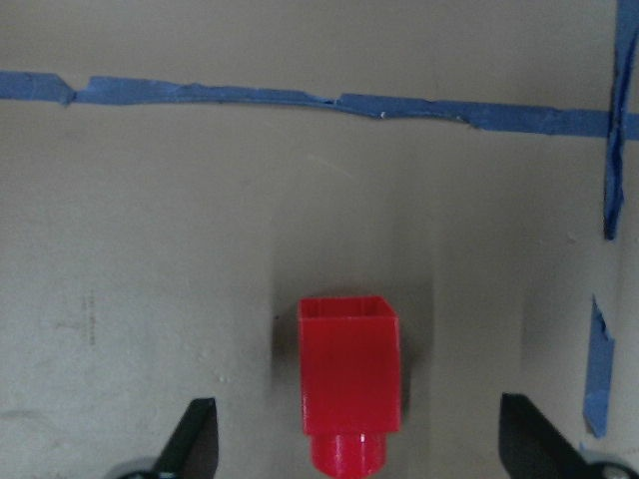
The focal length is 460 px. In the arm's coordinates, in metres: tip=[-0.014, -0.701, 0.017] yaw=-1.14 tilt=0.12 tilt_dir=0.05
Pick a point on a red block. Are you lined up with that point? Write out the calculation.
Red block: pixel (349, 334)
Going straight down, the gripper lands at: (355, 406)
Gap right in the image ≈ -0.004 m
Gap up in the image ≈ 0.028 m
Image right, in the arm's axes = (cos(yaw), sin(yaw)) = (cos(-1.14), sin(-1.14)) = (0.418, -0.909)
Image up, in the arm's axes = (-sin(yaw), cos(yaw)) = (0.909, 0.418)
Move = gap right * image right + gap up * image up = -0.004 * (0.418, -0.909) + 0.028 * (0.909, 0.418) = (0.024, 0.015) m
New position = tip + move = (-0.014, -0.701) + (0.024, 0.015) = (0.010, -0.686) m
Distance to move = sqrt(0.024^2 + 0.015^2) = 0.028 m
Lined up (within 0.02 m)? 0.028 >= 0.02, so no
